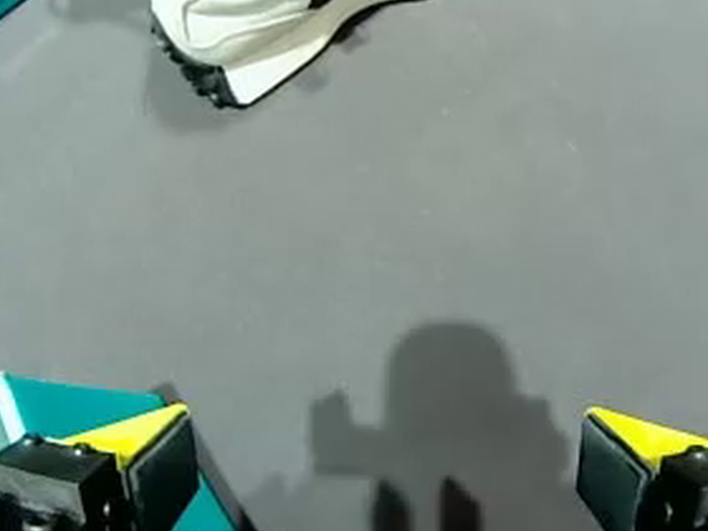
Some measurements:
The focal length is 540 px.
Operator: the depth at point <567, 431>?
Robot: 273 millimeters from the camera.
Operator: distance from camera to point <678, 193>?
Robot: The camera is 299 millimeters from point <678, 193>.
Operator: What is the distance between point <170, 87> and point <567, 431>, measured point to point?
Robot: ~342 millimeters
Operator: Give an estimate of the distance between point <297, 375> and point <479, 82>.
Robot: Close to 218 millimeters.
Operator: Point <635, 231> is how far from the camera?
Robot: Its depth is about 297 millimeters.
